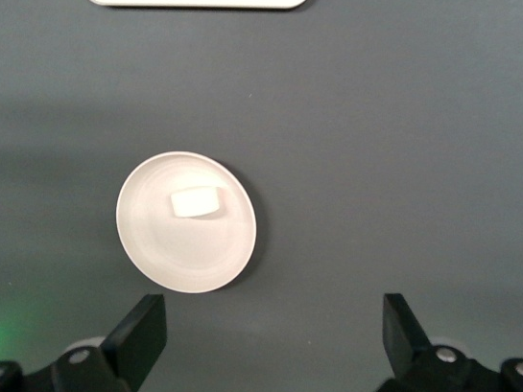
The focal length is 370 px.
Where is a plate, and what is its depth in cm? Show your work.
Pixel: (185, 213)
Opposite edges: (133, 170), (237, 273)
Span in the image = sqrt((237 - 133)**2 + (273 - 170)**2) = 146 px
Physical span ~ 19.6 cm
Distance = focal length * physical span / span in the image = 370 * 19.6 / 146 = 49.7 cm
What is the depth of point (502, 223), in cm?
47.3
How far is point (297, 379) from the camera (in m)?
0.546
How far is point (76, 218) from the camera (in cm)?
54.5
